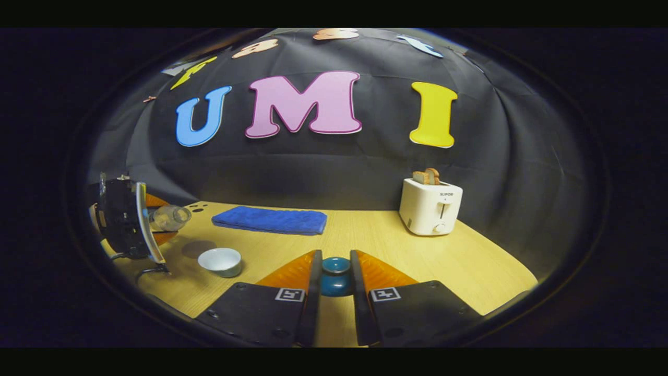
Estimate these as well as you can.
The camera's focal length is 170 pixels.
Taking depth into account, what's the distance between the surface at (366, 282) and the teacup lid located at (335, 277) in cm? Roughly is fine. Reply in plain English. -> roughly 3 centimeters
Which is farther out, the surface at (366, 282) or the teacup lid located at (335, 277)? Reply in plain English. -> I think the teacup lid located at (335, 277).
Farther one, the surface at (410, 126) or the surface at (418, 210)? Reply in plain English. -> Looks like the surface at (410, 126).
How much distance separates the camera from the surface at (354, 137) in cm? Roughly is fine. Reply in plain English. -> It's 52 centimeters away.
